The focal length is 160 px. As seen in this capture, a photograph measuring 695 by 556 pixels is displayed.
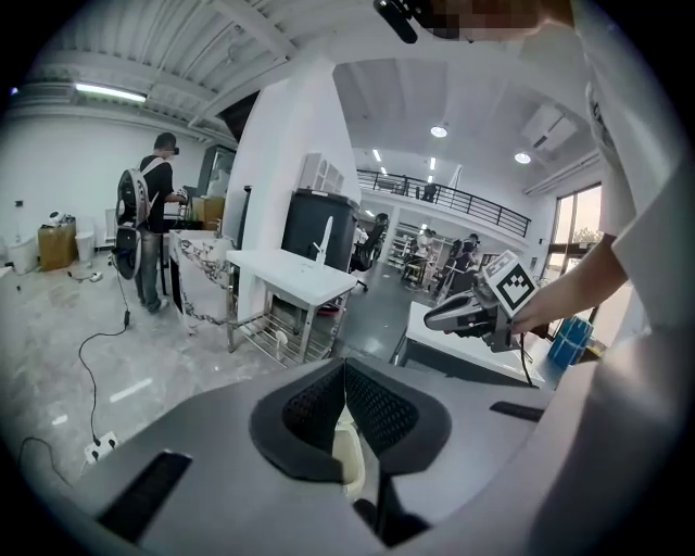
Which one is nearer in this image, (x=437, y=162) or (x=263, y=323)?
(x=263, y=323)

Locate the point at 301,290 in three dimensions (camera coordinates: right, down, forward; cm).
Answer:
(-17.8, 4.8, 67.1)

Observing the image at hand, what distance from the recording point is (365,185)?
21.235 feet

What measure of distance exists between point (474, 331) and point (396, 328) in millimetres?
1459

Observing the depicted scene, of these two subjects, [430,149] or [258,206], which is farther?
[430,149]

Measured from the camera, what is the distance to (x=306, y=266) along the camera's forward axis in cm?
102.8

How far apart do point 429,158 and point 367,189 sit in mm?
2859

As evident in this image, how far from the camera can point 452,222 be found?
5485 millimetres

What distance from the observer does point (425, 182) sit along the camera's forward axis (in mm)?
5781

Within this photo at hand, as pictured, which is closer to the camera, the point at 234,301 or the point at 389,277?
the point at 234,301

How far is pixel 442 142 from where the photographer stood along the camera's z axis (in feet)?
15.08

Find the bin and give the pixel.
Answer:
(348, 462)

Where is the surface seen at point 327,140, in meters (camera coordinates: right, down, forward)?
(-0.310, -2.590, 2.520)

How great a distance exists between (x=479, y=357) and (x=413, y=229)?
6.30 meters

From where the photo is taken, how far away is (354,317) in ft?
5.25

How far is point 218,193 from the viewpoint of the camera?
2035 mm

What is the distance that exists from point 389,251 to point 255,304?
19.125 feet

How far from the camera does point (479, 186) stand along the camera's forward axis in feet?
16.26
